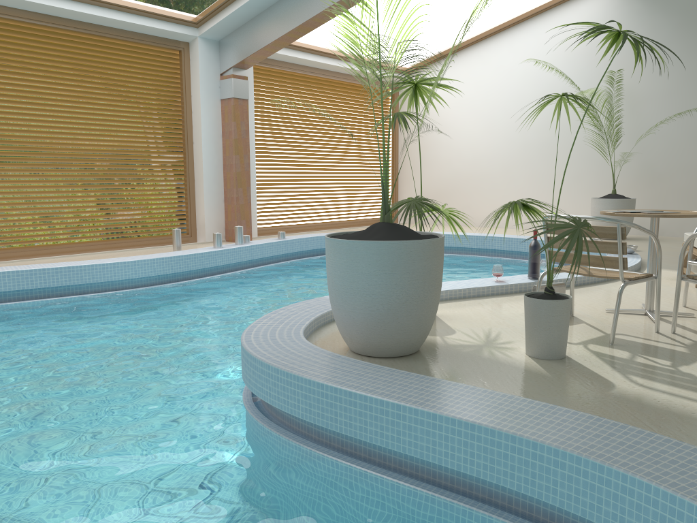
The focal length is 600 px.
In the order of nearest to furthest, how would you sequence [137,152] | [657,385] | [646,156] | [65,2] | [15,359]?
1. [657,385]
2. [15,359]
3. [65,2]
4. [137,152]
5. [646,156]

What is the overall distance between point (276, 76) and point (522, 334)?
8261mm

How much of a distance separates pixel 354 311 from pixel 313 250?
21.5ft

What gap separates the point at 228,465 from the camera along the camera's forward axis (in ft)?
8.46

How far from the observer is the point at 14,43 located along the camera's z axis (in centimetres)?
743

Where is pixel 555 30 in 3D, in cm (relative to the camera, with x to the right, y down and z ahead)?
(369, -412, 1078)

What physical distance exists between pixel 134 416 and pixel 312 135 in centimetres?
900

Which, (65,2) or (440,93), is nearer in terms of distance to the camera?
(65,2)

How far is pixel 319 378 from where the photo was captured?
8.76 feet

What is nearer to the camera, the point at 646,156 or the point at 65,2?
the point at 65,2

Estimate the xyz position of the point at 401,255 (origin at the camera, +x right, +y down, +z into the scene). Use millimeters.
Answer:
(265, -33, 3035)

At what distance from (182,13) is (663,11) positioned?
7.50 meters

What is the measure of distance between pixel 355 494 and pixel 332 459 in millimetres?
316

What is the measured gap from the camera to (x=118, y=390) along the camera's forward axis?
3.51 meters

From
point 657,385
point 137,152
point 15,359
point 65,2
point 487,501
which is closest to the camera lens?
point 487,501

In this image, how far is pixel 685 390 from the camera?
2718mm

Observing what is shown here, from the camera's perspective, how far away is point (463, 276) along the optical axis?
24.8ft

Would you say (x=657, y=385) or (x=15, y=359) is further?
(x=15, y=359)

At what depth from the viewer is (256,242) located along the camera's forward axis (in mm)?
8561

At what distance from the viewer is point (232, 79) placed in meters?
9.06

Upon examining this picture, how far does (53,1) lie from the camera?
7306 millimetres

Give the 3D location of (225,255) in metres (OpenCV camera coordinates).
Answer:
(-1.59, -0.08, 7.83)

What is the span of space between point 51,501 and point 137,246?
6.74 m
